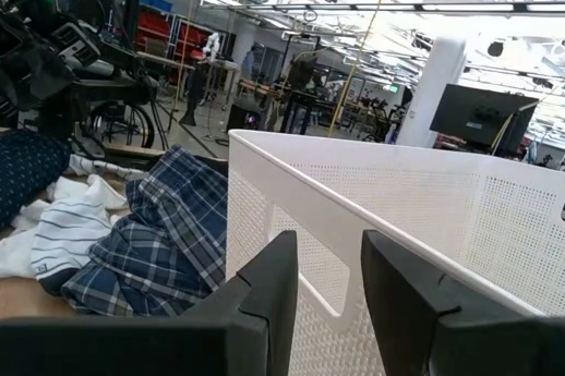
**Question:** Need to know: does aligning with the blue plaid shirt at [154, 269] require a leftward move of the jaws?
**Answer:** yes

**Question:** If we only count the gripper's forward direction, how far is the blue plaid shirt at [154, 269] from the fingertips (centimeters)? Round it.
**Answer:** 19 centimeters

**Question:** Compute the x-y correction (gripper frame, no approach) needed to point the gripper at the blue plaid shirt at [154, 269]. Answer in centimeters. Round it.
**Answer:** 14 centimeters left, then 14 centimeters down

